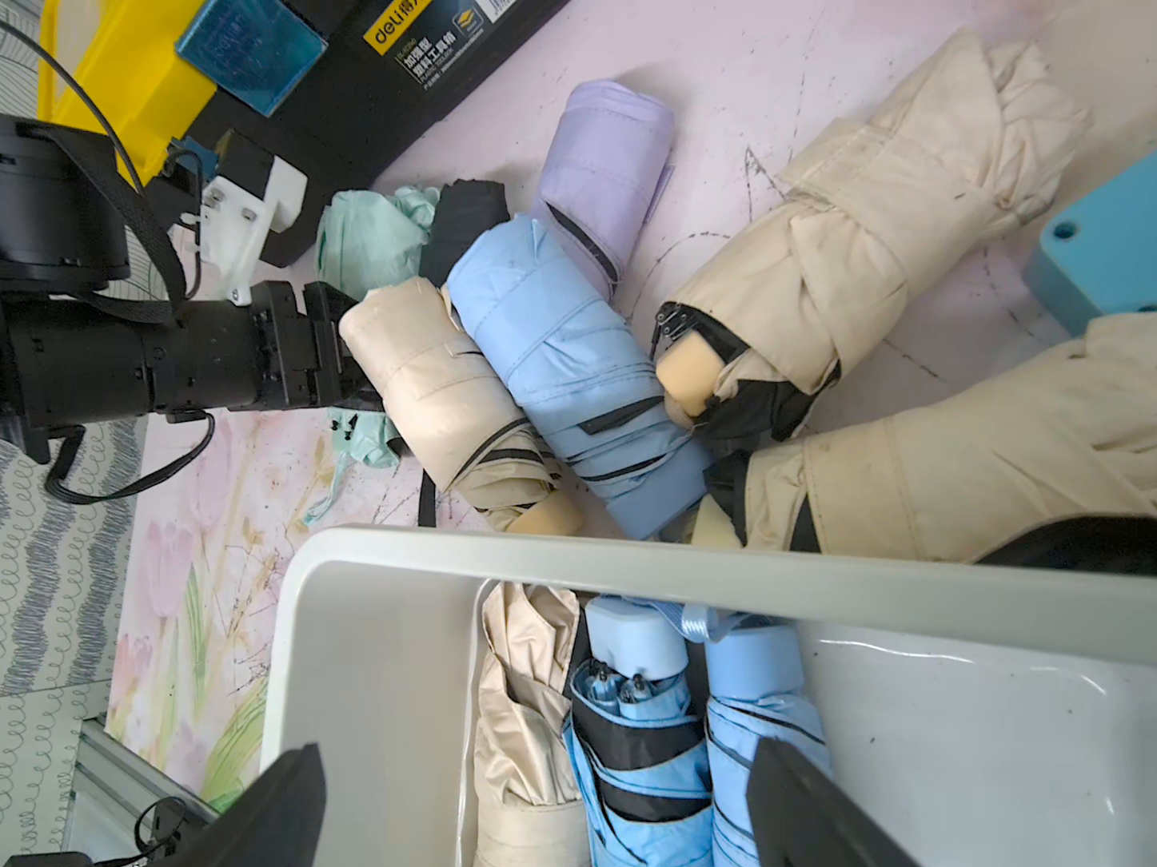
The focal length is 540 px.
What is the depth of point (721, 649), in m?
0.204
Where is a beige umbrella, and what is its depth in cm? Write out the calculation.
Pixel: (913, 184)
Edge pixels: (795, 157), (917, 294)
Apparent size = sqrt((917 - 795)^2 + (294 - 157)^2) = 183 px
True size: about 7.1 cm
Depth = focal length * true size / apparent size = 540 * 7.1 / 183 = 21.0 cm
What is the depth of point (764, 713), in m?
0.192
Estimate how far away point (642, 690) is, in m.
0.203
